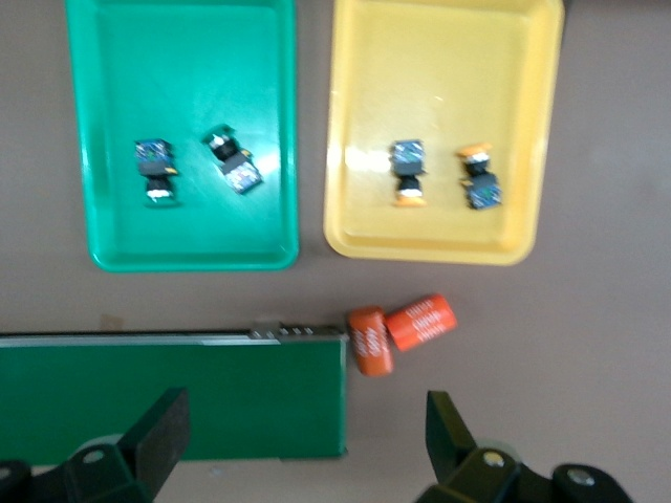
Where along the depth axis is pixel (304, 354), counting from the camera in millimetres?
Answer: ~476 mm
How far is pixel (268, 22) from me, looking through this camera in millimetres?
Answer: ~484 mm
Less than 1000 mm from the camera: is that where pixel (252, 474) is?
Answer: yes
